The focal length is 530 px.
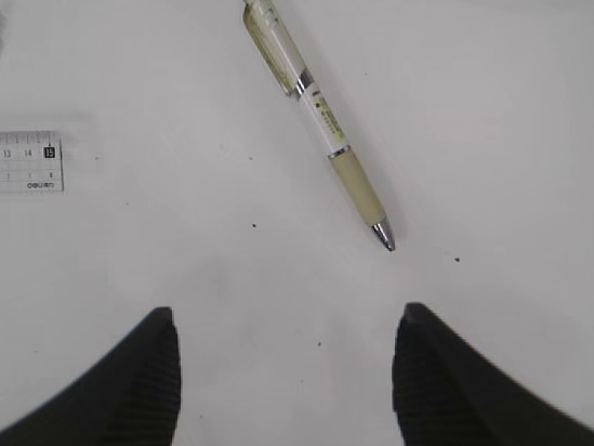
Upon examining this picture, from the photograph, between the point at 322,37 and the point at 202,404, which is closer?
the point at 322,37

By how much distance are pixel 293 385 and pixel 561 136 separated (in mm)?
178

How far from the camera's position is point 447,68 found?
252mm

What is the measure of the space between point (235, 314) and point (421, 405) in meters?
0.17

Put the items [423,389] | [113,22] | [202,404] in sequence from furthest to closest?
1. [202,404]
2. [113,22]
3. [423,389]

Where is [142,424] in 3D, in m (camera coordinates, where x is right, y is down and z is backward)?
(-0.027, 0.035, -0.092)

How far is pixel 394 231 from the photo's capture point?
26.2 centimetres

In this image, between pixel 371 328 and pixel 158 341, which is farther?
pixel 371 328

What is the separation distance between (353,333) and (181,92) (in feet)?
0.48

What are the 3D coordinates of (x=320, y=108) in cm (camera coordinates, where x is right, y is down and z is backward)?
(1.1, -5.3, -24.4)

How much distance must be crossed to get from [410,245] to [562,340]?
0.290 feet

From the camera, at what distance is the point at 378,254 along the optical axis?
263 millimetres

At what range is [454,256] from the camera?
0.26 meters

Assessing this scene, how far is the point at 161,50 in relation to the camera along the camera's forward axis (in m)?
0.25

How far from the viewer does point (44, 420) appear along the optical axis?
0.08 m

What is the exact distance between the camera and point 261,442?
0.904 feet

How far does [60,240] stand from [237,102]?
11.2cm

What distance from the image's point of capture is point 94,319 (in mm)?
268

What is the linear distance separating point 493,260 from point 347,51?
12.4 centimetres

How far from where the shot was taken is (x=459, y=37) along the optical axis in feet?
0.82

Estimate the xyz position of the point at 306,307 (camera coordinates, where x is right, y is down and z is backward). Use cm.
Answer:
(0.5, 4.2, -26.7)

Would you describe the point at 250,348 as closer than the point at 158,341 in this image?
No

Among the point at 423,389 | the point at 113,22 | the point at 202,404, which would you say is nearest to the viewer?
the point at 423,389
